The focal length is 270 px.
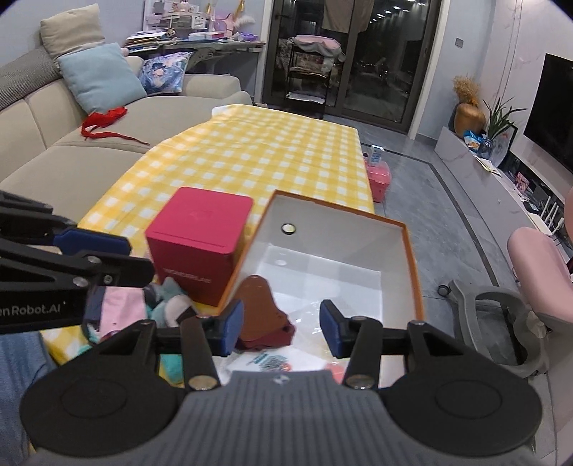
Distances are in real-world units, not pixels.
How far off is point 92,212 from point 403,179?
69.54 inches

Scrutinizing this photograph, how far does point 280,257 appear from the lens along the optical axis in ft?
1.46

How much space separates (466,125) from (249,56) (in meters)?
2.15

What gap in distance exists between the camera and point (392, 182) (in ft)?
5.29

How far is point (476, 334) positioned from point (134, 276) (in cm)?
98.1

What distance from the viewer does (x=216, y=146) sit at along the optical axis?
742 mm

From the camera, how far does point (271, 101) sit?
254.3 cm

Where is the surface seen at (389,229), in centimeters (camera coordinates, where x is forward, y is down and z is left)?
(38.5, -1.8, -16.2)

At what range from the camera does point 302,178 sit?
0.65 metres

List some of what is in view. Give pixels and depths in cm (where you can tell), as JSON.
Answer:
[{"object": "yellow checked table", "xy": [269, 151], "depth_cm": 74.4}, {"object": "pink chair", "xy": [537, 258]}, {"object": "pink basket", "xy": [380, 179], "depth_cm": 128.7}, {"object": "closed pink-red box", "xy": [201, 237], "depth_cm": 29.8}, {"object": "open orange box", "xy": [412, 251], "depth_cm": 32.9}, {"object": "beige sofa", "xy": [72, 143], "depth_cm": 72.8}]

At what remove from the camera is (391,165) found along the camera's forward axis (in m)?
1.83

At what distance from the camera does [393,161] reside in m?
1.89

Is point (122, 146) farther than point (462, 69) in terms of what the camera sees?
No

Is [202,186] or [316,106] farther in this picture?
[316,106]

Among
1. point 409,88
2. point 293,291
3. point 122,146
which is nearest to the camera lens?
point 293,291

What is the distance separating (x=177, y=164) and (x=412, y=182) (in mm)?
1561

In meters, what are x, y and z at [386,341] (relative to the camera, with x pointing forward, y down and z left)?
(0.092, 0.038, -0.040)

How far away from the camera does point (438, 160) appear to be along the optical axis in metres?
2.12
